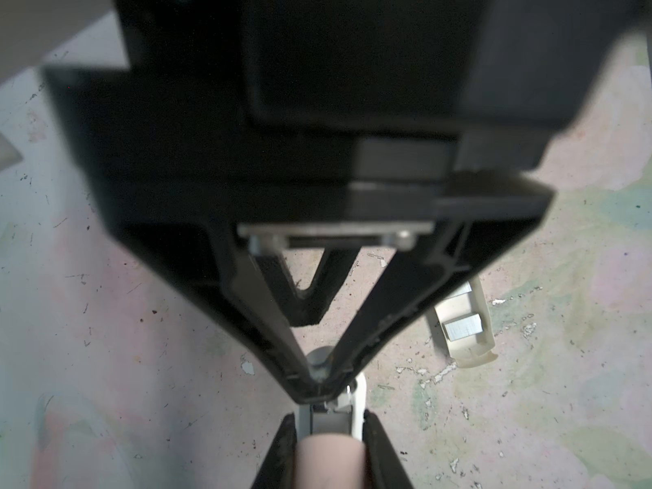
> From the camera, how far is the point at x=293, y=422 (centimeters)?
It's about 8.4 cm away.
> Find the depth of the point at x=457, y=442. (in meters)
That's 0.192 m.
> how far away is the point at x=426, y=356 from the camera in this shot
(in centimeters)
Depth: 19.8 cm.
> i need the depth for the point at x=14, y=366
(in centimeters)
Around 26.3 cm.
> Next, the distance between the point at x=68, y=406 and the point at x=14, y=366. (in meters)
I get 0.071 m.
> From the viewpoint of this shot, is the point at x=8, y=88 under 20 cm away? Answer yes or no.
No
